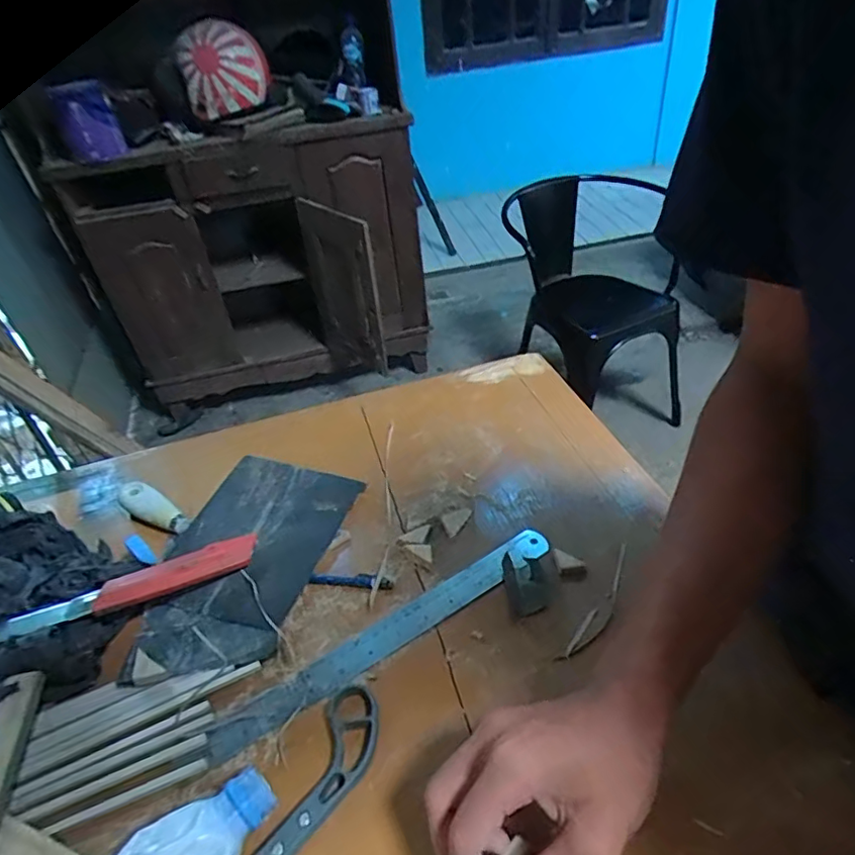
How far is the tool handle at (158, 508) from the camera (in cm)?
57.0
